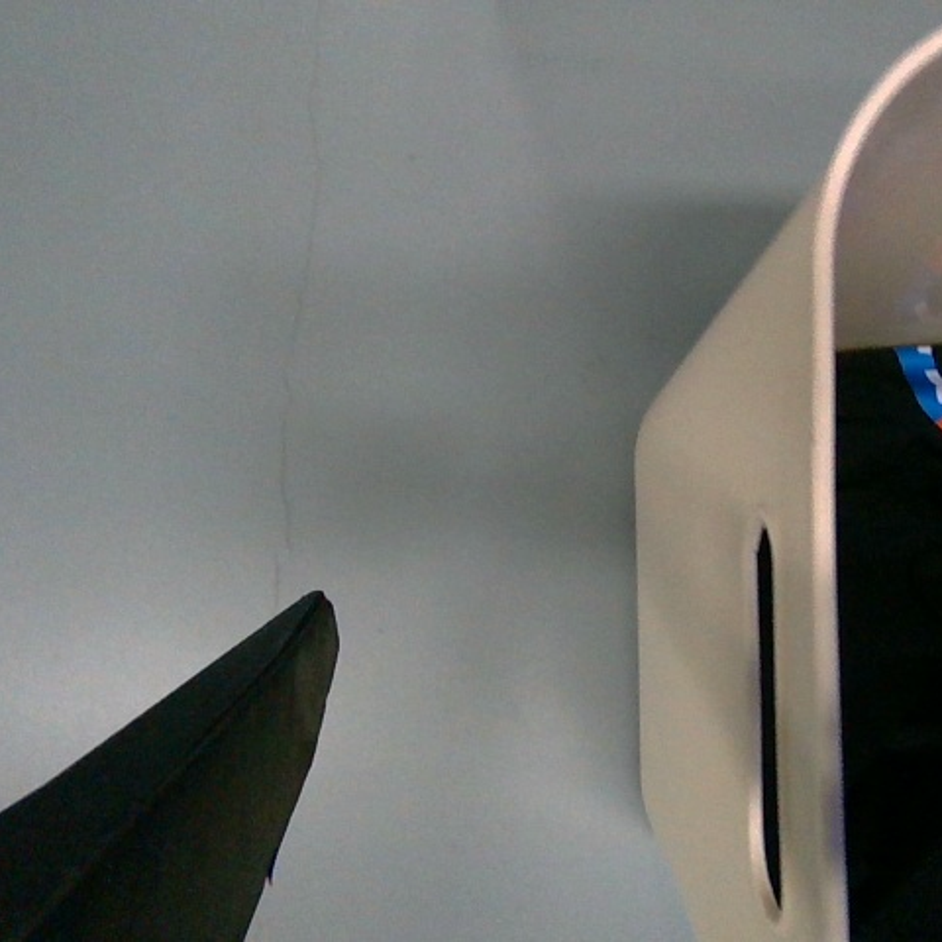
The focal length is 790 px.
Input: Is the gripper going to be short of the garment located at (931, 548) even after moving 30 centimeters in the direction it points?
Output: no
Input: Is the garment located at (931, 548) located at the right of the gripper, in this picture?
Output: yes
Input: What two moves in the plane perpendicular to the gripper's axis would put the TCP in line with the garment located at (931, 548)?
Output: right by 12.7 centimeters / down by 10.6 centimeters
